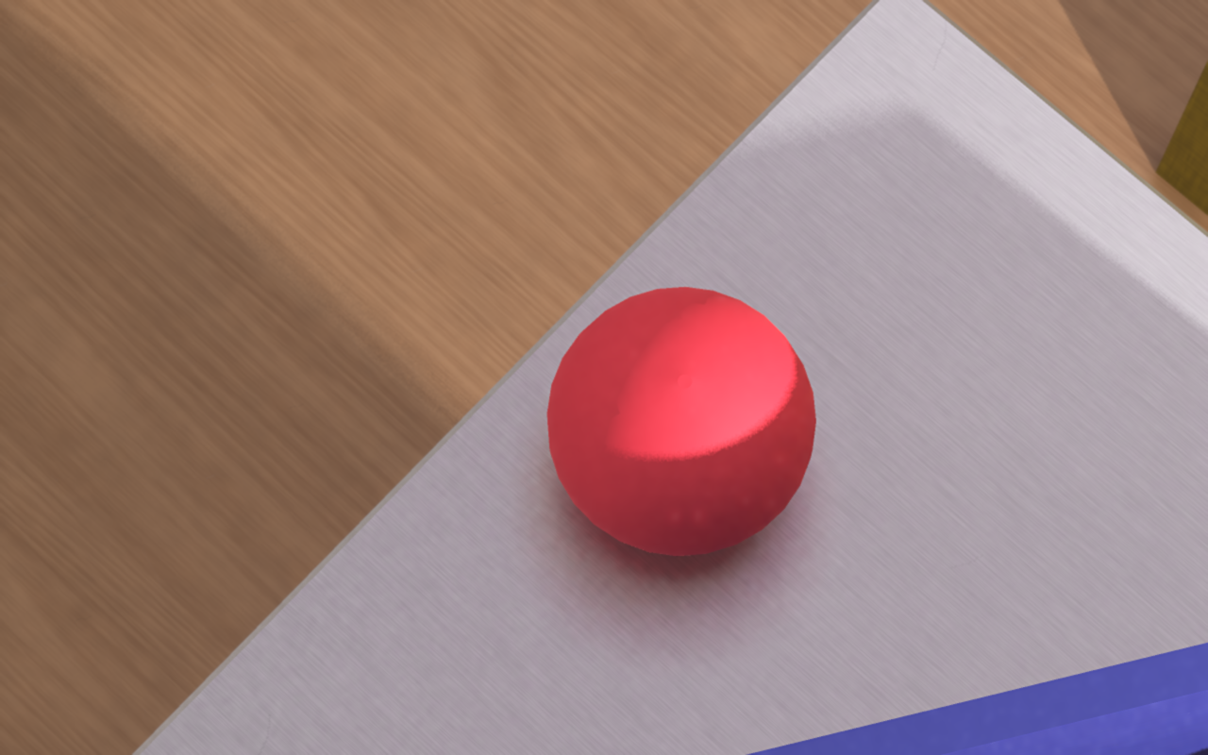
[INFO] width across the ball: 7 cm
